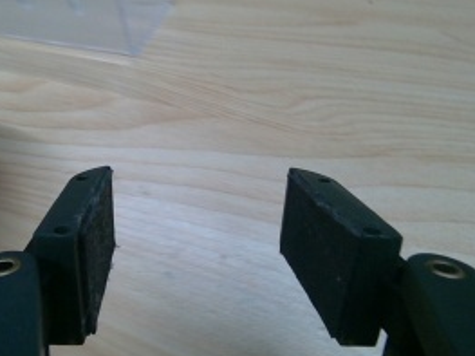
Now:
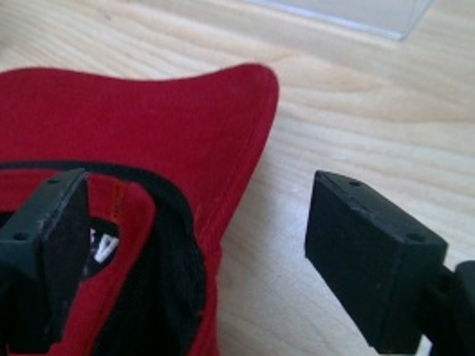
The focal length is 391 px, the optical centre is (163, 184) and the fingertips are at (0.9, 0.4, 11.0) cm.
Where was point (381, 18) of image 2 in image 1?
[110, 40]
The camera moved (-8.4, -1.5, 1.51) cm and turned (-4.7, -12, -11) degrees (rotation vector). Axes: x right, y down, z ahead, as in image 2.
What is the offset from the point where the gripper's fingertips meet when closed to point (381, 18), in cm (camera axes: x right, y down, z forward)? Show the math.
Match in image 1: (110, 40)
Lens distortion: small
Without the rotation = (110, 40) rotated by (4.7, 12, 11) degrees = (224, 2)
Disparity in x = 224 - 381 = -157 px
Pixels from centre = 224 - 163 = 61 px
Depth = (focal length * move right - pixels from centre * move ahead) / disparity = (391 * (-8.4) - 61 * 1.51) / (-157) = (-3284.4 - 92.11) / (-157) = -3376.51 / (-157) = 21.5 cm
Right of the camera ≈ 12.2 cm
Down from the camera ≈ -9.2 cm
Offset = (right, down, depth) - fingertips = (12.2, -9.2, 21.5) - (0.9, 0.4, 11.0) = (11.3, -9.6, 10.5) cm
Between the fingers? no
